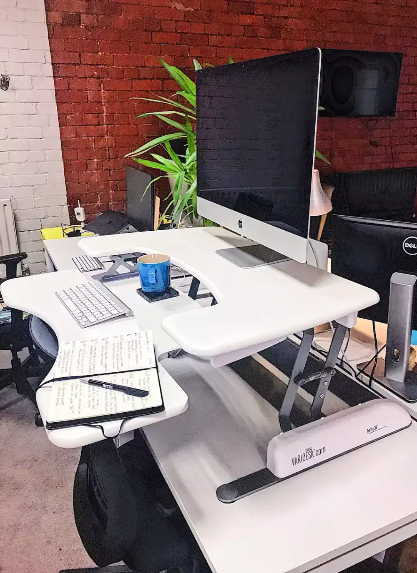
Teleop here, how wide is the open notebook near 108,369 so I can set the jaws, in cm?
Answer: 22.4
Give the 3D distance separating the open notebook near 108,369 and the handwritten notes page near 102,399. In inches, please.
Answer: 3.8
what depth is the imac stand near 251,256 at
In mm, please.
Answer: 1631
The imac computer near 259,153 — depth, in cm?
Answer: 150.5
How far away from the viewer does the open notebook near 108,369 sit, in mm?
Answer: 1305
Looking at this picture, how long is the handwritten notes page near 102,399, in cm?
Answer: 20.9
